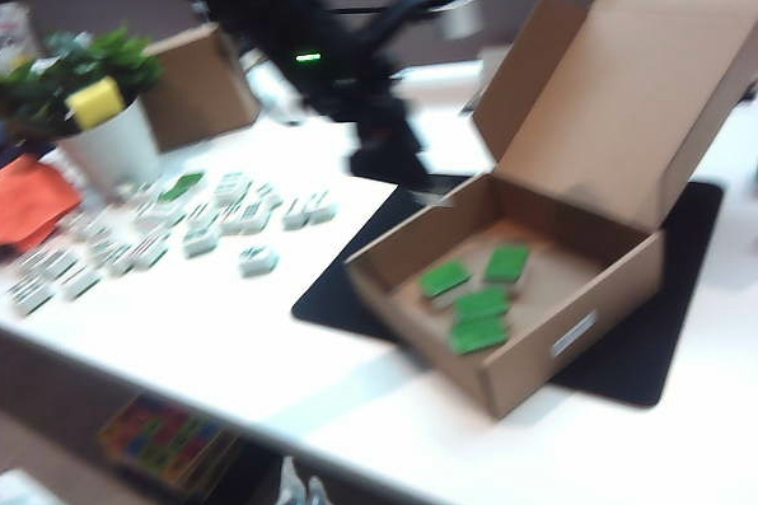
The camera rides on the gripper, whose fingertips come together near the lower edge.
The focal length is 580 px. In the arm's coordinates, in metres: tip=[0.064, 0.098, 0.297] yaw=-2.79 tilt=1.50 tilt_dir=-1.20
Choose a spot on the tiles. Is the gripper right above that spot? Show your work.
Tiles: pixel (478, 304)
Where the gripper would land: below the image
Offset right in the image ≈ 0.033 m
Offset up in the image ≈ 0.339 m
Image right, in the arm's axes = (cos(yaw), sin(yaw)) = (cos(-2.79), sin(-2.79)) = (-0.939, -0.344)
Image up, in the arm's axes = (-sin(yaw), cos(yaw)) = (0.344, -0.939)
Move = offset right × image right + offset up × image up = 0.033 × (-0.939, -0.344) + 0.339 × (0.344, -0.939) = (0.086, -0.330) m
New position = tip + move = (0.064, 0.098) + (0.086, -0.330) = (0.150, -0.232) m
Distance to move = √(0.086² + (-0.330)²) = 0.341 m
Lined up (within 0.02 m)? 0.341 ≥ 0.02, so no
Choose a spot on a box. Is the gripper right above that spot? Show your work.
Box: pixel (555, 337)
Where the gripper would land: below the image
Offset right in the image ≈ 0.081 m
Offset up in the image ≈ 0.268 m
Image right, in the arm's axes = (cos(yaw), sin(yaw)) = (cos(-2.79), sin(-2.79)) = (-0.939, -0.344)
Image up, in the arm's axes = (-sin(yaw), cos(yaw)) = (0.344, -0.939)
Move = offset right × image right + offset up × image up = 0.081 × (-0.939, -0.344) + 0.268 × (0.344, -0.939) = (0.016, -0.280) m
New position = tip + move = (0.064, 0.098) + (0.016, -0.280) = (0.080, -0.182) m
Distance to move = √(0.016² + (-0.280)²) = 0.280 m
Lined up (within 0.02 m)? 0.280 ≥ 0.02, so no
